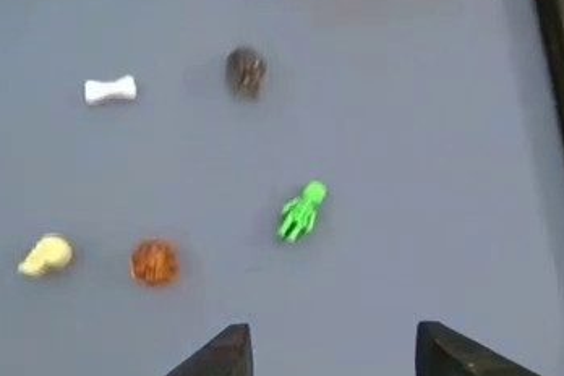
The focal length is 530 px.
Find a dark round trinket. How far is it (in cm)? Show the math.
Pixel: (245, 64)
Opposite edges: (246, 47), (246, 96)
Size in pixels = 96 - 47 = 49 px
Real size: about 2.4 cm
Depth = focal length * real size / size in pixels = 530 * 2.4 / 49 = 26.0 cm
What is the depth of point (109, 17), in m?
0.271
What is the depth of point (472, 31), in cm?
32.9
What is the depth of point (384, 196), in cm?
30.3
